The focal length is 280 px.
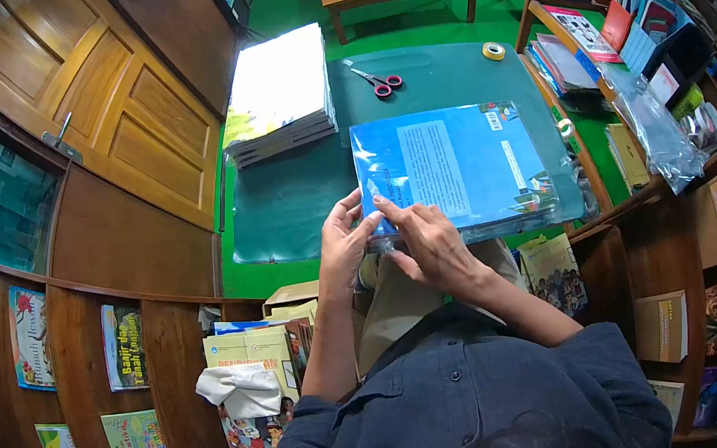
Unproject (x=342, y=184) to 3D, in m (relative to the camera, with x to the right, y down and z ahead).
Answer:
(-0.026, -0.063, 0.447)

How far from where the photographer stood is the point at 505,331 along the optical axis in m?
0.310

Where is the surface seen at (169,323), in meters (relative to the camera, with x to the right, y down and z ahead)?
(-0.526, 0.284, 0.617)

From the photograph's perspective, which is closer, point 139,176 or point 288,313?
point 288,313

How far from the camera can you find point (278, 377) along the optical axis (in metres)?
0.479

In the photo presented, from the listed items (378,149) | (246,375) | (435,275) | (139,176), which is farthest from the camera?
(139,176)

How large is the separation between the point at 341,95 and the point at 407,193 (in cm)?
23.8

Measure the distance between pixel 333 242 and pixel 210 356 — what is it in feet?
1.457

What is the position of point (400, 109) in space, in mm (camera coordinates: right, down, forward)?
(76, -202, 465)

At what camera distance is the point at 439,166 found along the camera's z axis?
16.07 inches

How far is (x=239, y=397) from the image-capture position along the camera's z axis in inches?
18.69

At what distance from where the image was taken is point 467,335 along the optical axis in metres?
0.327

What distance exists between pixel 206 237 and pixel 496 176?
124.6cm

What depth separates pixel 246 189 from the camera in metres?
0.479

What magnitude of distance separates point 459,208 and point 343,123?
0.246 meters

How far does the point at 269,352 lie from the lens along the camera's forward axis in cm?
49.6

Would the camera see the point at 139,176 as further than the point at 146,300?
Yes

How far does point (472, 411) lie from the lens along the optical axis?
178mm

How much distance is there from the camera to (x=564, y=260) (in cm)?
78.1

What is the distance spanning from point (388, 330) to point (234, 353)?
32.7 centimetres

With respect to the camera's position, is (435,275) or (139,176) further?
(139,176)

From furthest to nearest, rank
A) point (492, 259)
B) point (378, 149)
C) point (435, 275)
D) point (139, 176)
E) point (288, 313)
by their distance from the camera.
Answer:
point (139, 176)
point (288, 313)
point (492, 259)
point (378, 149)
point (435, 275)

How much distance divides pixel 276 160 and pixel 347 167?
13.5 cm
